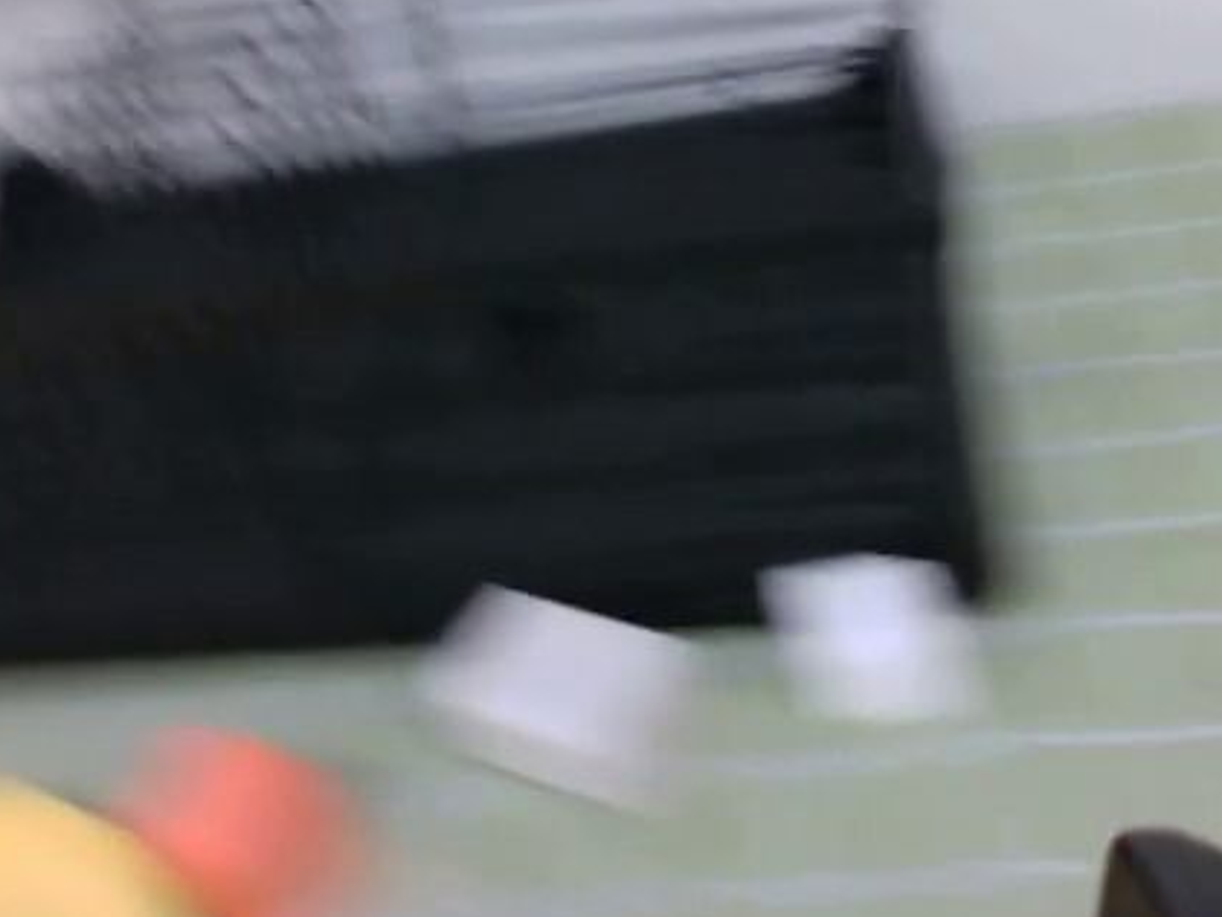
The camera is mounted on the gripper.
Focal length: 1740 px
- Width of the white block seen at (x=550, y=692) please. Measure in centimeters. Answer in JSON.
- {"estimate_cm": 5.0}
